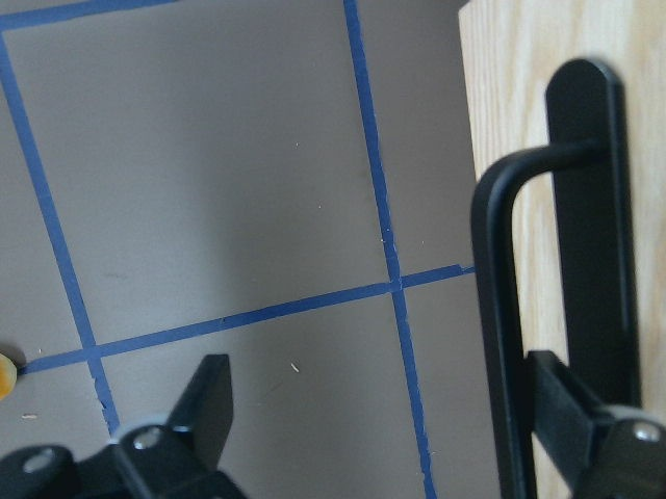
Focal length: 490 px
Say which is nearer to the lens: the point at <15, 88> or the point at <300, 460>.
point at <15, 88>
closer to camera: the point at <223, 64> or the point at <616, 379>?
point at <616, 379>
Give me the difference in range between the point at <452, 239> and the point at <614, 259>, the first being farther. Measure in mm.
226
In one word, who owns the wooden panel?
Unknown
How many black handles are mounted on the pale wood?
There is one black handle on the wood.
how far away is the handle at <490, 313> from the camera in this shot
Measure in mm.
135
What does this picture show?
A robot gripper's dark fingers are near a black handle fixed to a light wooden panel, above a grey surface marked with a grid of blue lines.
